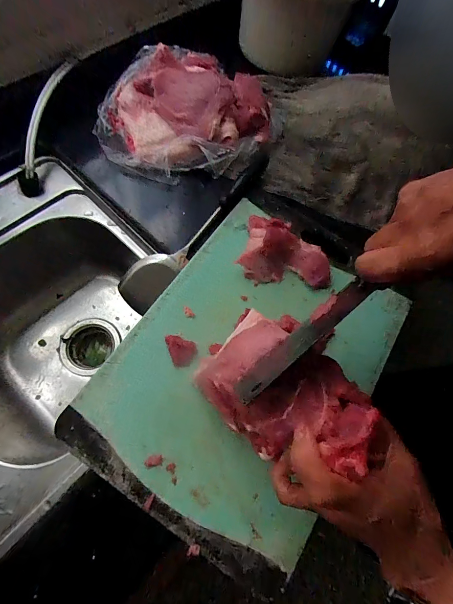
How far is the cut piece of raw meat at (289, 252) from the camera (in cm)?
42.6
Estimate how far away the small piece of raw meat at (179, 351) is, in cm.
37.2
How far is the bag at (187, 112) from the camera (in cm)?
48.7
